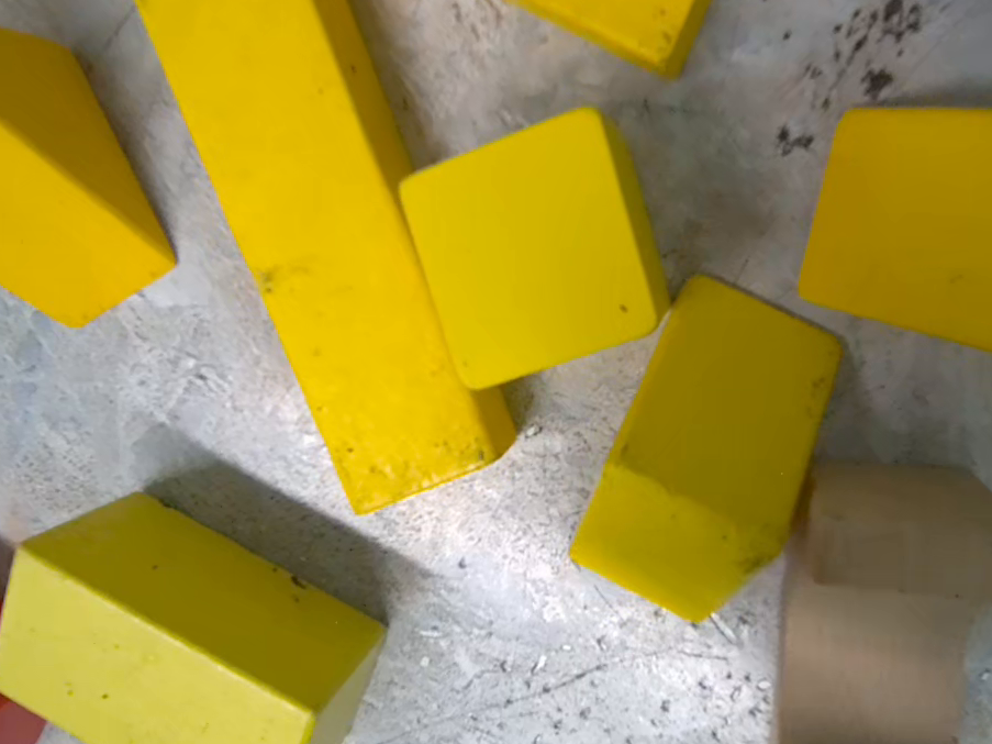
Q: To carry something from the bare wooden block at 923,545 over to the short yellow brick at 689,518, which direction in the camera image does the arm travel, left or right? Format: JSON
A: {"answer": "left"}
Q: After rotating the picture half a turn, is the bare wooden block at 923,545 on the right or left of the short yellow brick at 689,518? Format: JSON
A: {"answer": "left"}
